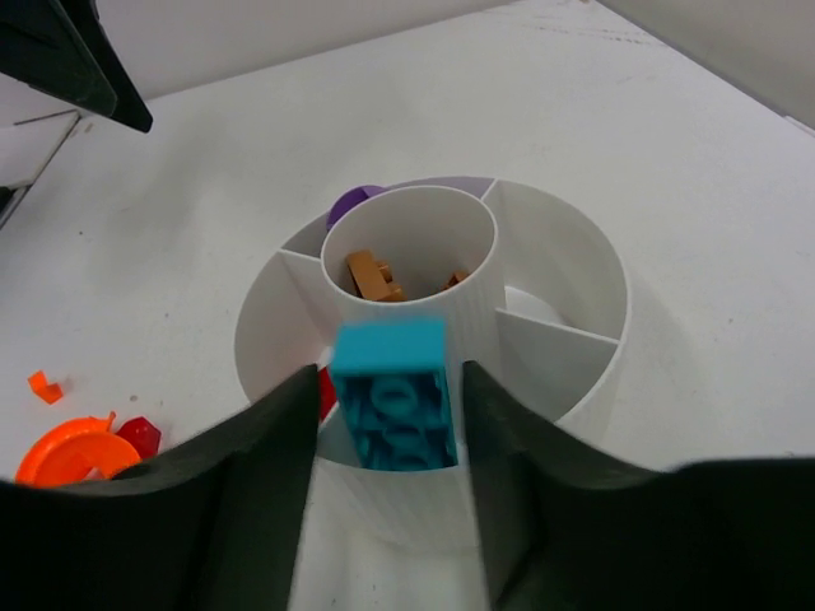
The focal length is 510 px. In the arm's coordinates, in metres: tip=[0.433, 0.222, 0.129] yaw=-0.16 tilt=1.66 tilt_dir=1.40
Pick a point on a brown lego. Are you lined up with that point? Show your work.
Brown lego: pixel (375, 285)
Spot straight below the gripper: (392, 374)
Error right in the picture ≈ -0.008 m
Error up in the picture ≈ 0.040 m
Picture right, in the arm's axes = (cos(yaw), sin(yaw)) = (cos(-0.16), sin(-0.16)) = (0.987, -0.159)
Picture up, in the arm's axes = (-sin(yaw), cos(yaw)) = (0.159, 0.987)
Move = error right × picture right + error up × picture up = -0.008 × (0.987, -0.159) + 0.040 × (0.159, 0.987) = (-0.002, 0.041) m
Target = tip + move = (0.433, 0.222) + (-0.002, 0.041) = (0.431, 0.263) m
Length of the move = √((-0.002)² + 0.041²) = 0.041 m
Lined up (within 0.02 m)? 0.041 ≥ 0.02, so no
